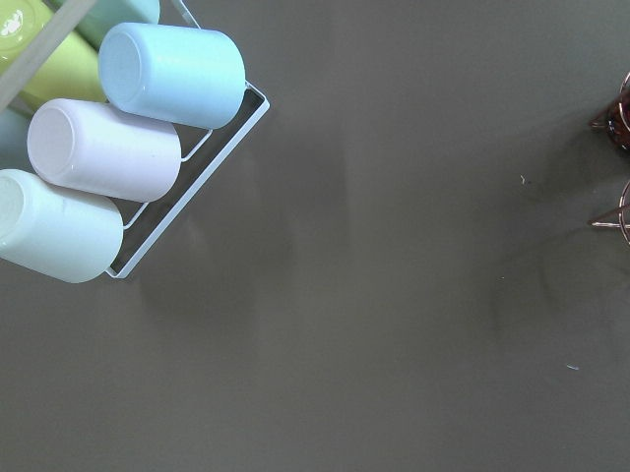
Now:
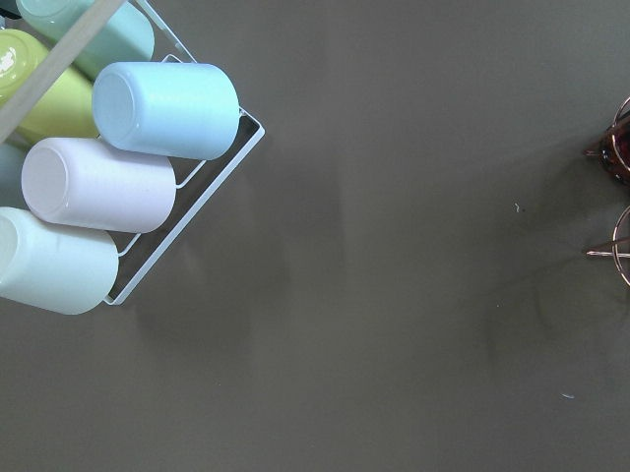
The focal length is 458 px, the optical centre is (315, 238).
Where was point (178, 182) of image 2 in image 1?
[183, 155]
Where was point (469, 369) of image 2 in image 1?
[474, 340]
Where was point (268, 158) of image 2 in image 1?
[272, 132]
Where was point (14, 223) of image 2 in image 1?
[20, 184]
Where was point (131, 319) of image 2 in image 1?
[135, 292]
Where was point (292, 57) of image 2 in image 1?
[297, 31]
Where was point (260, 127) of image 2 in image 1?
[265, 100]
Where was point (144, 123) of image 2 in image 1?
[150, 85]
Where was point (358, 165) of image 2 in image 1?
[363, 138]
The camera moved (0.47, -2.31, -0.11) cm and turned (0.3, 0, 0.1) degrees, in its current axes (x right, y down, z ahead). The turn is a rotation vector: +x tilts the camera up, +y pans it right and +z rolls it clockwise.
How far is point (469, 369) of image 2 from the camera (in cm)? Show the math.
Match in image 1: (474, 340)
Lens distortion: small
Without the rotation = (474, 340) rotated by (-0.3, 0, -0.1) degrees = (474, 342)
Shift in y = 342 - 369 = -27 px
Pixels from centre = 342 - 238 = 104 px
Depth = (focal length * move down - pixels from centre * move ahead) / shift = (458 * (-2.31) - 104 * (-0.11)) / (-27) = (-1057.98 - (-11.44)) / (-27) = -1046.54 / (-27) = 38.8 cm
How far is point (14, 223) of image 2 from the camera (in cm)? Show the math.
Match in image 1: (20, 184)
Lens distortion: small
Without the rotation = (20, 184) rotated by (-0.3, 0, -0.1) degrees = (20, 187)
Shift in y = 187 - 223 = -36 px
Pixels from centre = 187 - 238 = -51 px
Depth = (focal length * move down - pixels from centre * move ahead) / shift = (458 * (-2.31) - (-51) * (-0.11)) / (-36) = (-1057.98 - 5.61) / (-36) = -1063.59 / (-36) = 29.5 cm
